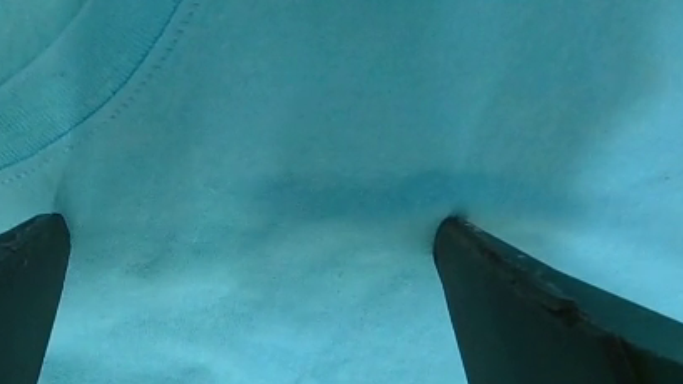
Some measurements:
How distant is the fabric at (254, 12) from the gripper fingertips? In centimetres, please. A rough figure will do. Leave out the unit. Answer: 5
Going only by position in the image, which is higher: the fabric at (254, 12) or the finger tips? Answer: the fabric at (254, 12)
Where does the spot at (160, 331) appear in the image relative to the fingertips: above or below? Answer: below
